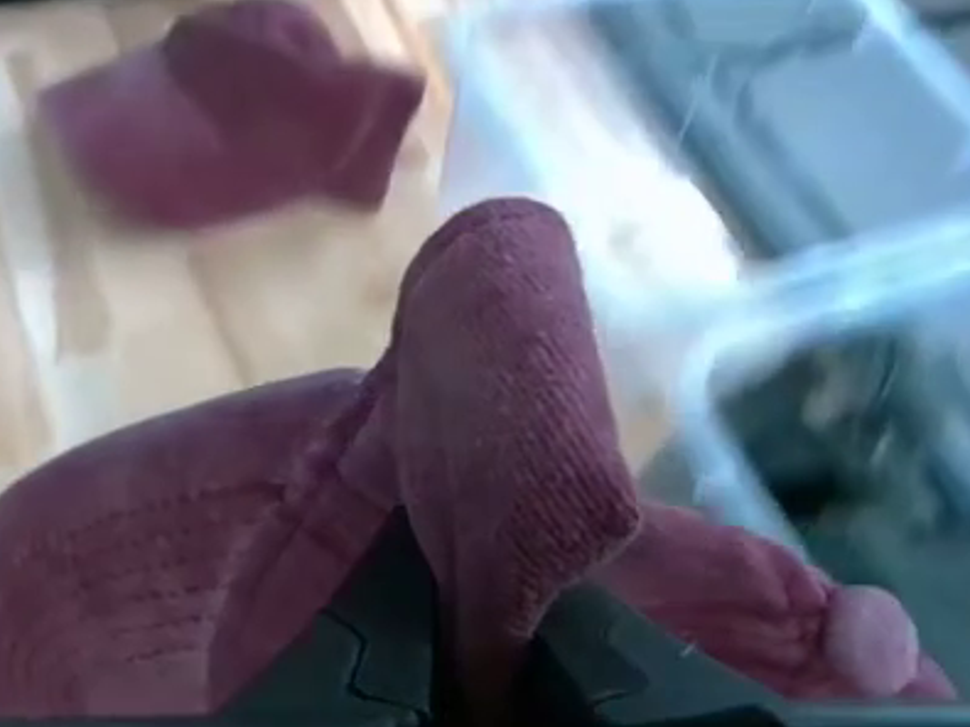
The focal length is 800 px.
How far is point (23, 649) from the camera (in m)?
0.135
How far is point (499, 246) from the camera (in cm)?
8.6
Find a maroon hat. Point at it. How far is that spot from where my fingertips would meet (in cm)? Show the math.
Where the fingertips would meet: at (464, 548), depth ≈ 10.9 cm
Maroon hat: at (229, 124), depth ≈ 45.3 cm
Ahead = object depth - fingertip depth = 45.3 - 10.9 = 34.4 cm
Right of the fingertips ≈ -10.0 cm
Down from the fingertips ≈ -18.2 cm
Straight-line distance = √(ahead² + right² + down²) = √(34.4² + (-10.0)² + (-18.2)²) = 40.2 cm
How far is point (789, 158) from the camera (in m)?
0.488
